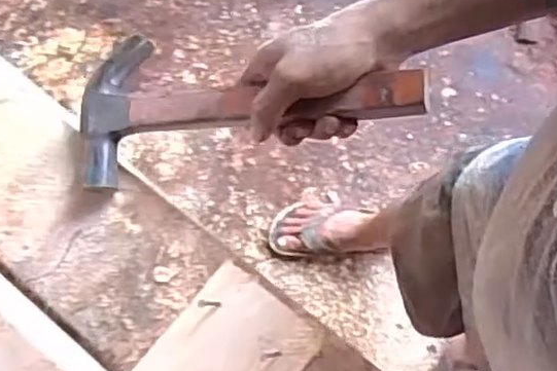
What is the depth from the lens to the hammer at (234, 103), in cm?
49.5
